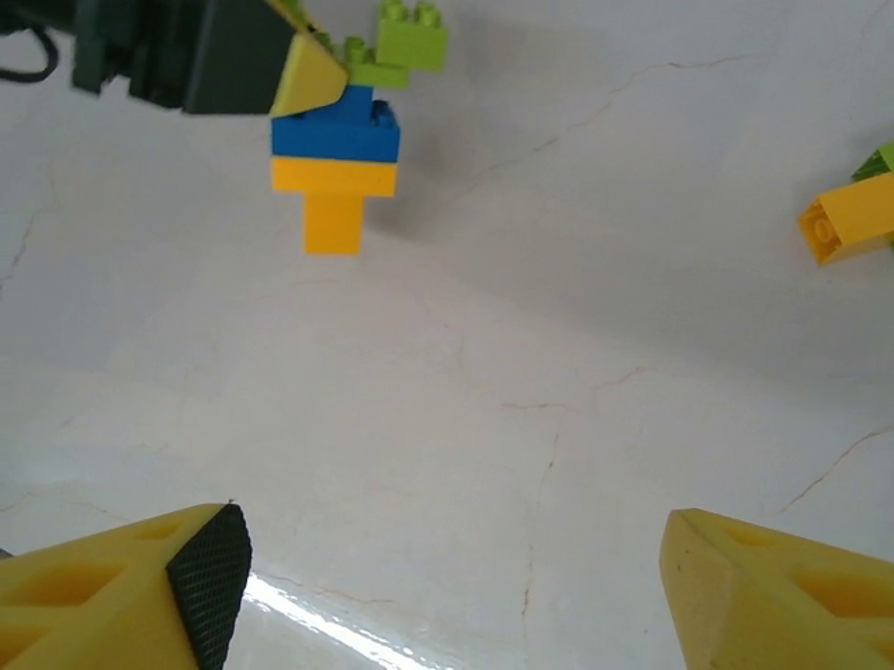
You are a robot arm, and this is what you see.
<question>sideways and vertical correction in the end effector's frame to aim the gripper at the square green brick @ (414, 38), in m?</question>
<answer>The gripper should go 0.017 metres left and 0.081 metres up.</answer>
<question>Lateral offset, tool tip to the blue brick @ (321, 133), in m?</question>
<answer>0.062 metres left, more or less.</answer>
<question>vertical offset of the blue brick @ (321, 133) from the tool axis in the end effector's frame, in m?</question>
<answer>The gripper's vertical error to the blue brick @ (321, 133), expressed in its own frame, is 0.041 metres up.</answer>
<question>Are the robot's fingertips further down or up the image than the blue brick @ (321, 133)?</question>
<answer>In the image, the robot's fingertips appear further down.</answer>
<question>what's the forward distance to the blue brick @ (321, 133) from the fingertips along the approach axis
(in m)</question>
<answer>0.208 metres.</answer>
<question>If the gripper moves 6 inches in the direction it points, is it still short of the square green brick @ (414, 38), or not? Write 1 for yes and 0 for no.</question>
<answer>1</answer>
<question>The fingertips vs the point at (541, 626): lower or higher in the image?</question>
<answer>The fingertips are higher in the image.</answer>
